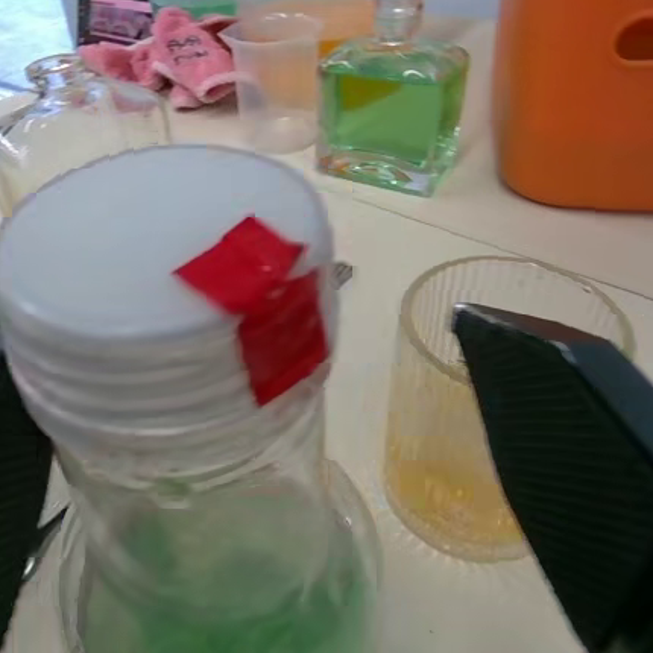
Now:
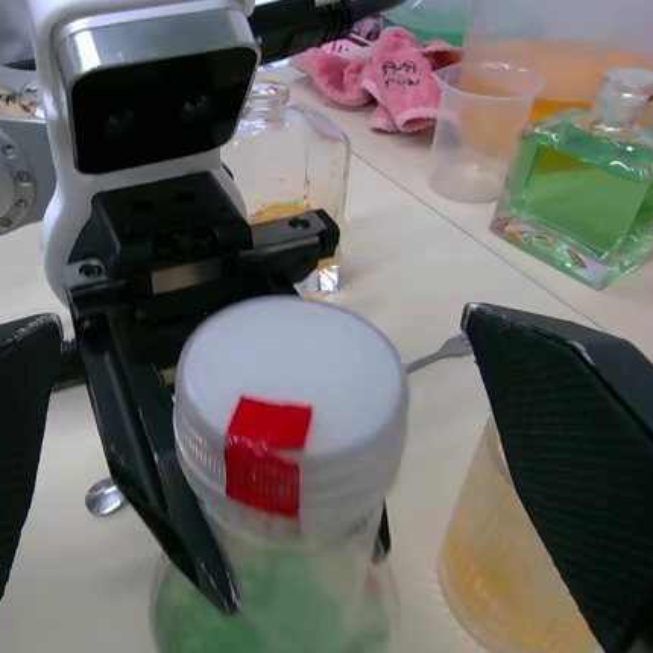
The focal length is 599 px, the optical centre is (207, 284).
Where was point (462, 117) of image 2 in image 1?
[258, 75]
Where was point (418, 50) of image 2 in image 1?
[196, 25]
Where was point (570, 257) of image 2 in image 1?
[393, 175]
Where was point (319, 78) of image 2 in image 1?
[108, 73]
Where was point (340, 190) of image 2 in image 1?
hidden
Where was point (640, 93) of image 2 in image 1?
[409, 5]
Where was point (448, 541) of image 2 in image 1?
[392, 468]
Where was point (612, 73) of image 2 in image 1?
out of view
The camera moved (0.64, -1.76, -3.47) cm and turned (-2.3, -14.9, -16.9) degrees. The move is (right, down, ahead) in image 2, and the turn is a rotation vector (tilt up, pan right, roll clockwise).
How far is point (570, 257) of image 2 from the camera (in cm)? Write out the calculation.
Match in image 1: (393, 175)
Lens distortion: small
Without the rotation = (393, 175) rotated by (2.3, 14.9, 16.9) degrees = (616, 226)
Disparity in x = 616 - 570 = 46 px
Pixels from centre = 616 - 207 = 409 px
Depth = (focal length × move right - pixels from centre × move ahead) / disparity = (599 × 0.64 - 409 × (-3.47)) / 46 = (383.36 - (-1419.23)) / 46 = 1802.59 / 46 = 39.2 cm
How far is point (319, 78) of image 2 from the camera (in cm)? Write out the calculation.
Match in image 1: (108, 73)
Lens distortion: small
Without the rotation = (108, 73) rotated by (2.3, 14.9, 16.9) degrees = (333, 48)
Disparity in y = 48 - 78 = -30 px
Pixels from centre = 48 - 284 = -236 px
Depth = (focal length × move down - pixels from centre × move ahead) / disparity = (599 × (-1.76) - (-236) × (-3.47)) / (-30) = (-1054.24 - 818.92) / (-30) = -1873.16 / (-30) = 62.4 cm
